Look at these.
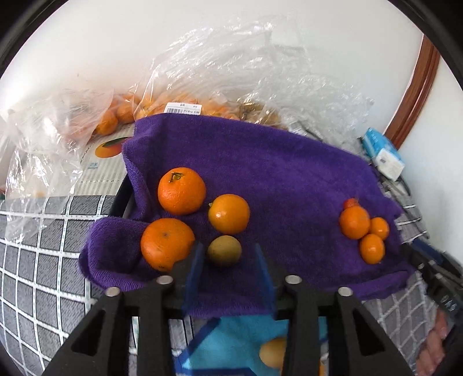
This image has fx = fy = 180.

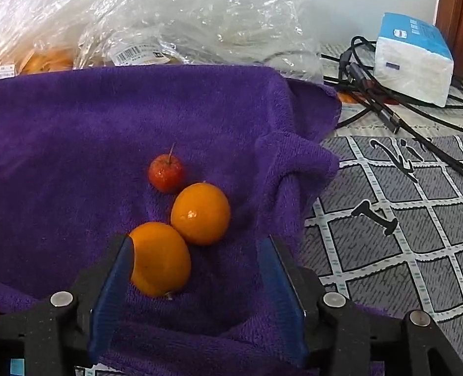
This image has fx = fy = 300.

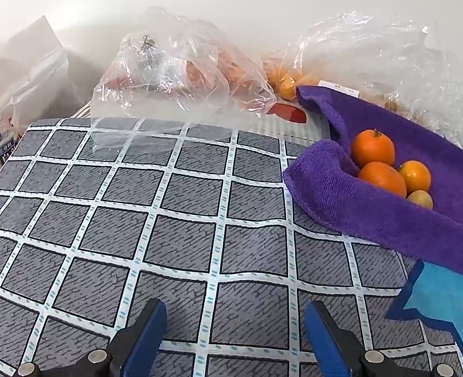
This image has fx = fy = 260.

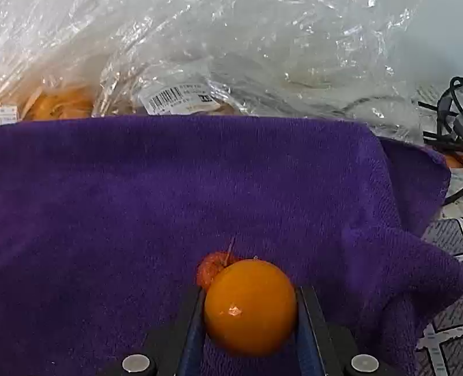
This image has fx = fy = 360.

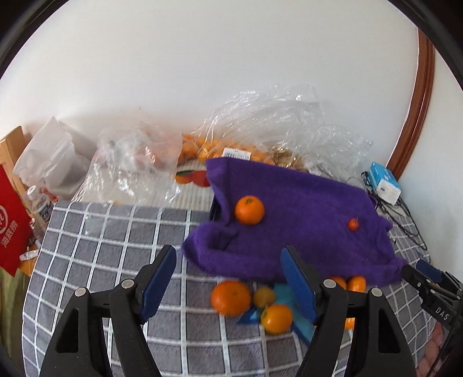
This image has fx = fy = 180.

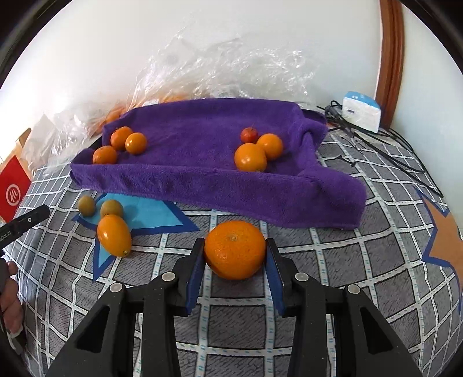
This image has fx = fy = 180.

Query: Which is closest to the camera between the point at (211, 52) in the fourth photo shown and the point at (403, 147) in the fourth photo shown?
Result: The point at (403, 147) in the fourth photo shown is closer.
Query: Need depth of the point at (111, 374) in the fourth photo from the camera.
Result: 69 millimeters from the camera.
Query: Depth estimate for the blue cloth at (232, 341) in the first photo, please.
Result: Close to 105 millimeters.
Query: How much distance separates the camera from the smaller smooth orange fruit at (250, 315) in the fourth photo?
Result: About 99 millimeters.
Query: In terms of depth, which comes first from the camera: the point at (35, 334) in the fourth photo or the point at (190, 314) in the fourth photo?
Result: Closer: the point at (190, 314) in the fourth photo
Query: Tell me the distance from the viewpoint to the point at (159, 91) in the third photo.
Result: Maybe 243 millimeters.
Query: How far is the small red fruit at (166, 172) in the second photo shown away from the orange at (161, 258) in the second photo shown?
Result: Close to 62 millimeters.
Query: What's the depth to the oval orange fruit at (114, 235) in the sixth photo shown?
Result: About 123 millimeters from the camera.
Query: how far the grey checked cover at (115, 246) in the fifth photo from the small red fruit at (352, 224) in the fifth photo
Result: I get 384 millimeters.
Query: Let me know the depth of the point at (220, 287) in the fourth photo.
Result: Somewhere near 106 millimeters.
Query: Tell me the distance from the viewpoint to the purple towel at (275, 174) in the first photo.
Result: Roughly 213 millimeters from the viewpoint.
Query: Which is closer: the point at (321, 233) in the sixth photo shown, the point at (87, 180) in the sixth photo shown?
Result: Closer: the point at (321, 233) in the sixth photo shown
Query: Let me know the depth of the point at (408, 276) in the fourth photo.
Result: Its depth is about 110 millimeters.
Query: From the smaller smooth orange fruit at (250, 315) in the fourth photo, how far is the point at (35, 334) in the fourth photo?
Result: Around 115 millimeters, point to point.
